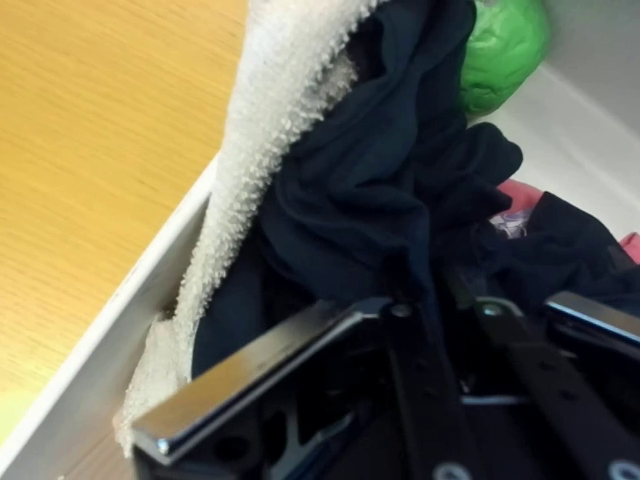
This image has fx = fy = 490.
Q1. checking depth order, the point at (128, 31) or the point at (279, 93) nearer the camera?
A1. Closer: the point at (279, 93)

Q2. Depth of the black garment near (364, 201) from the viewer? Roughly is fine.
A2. The black garment near (364, 201) sits about 164 millimetres away.

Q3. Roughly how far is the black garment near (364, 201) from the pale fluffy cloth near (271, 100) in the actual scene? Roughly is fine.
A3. About 45 millimetres, straight-line.

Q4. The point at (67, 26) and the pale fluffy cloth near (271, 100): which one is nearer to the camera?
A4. The pale fluffy cloth near (271, 100) is closest.

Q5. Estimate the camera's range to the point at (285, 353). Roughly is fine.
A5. It's about 107 millimetres away.

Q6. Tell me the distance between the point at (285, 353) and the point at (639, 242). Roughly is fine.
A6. Roughly 291 millimetres in a straight line.

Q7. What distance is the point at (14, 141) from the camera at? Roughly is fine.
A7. Approximately 333 millimetres.

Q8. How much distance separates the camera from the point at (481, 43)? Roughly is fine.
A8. Its depth is about 239 millimetres.

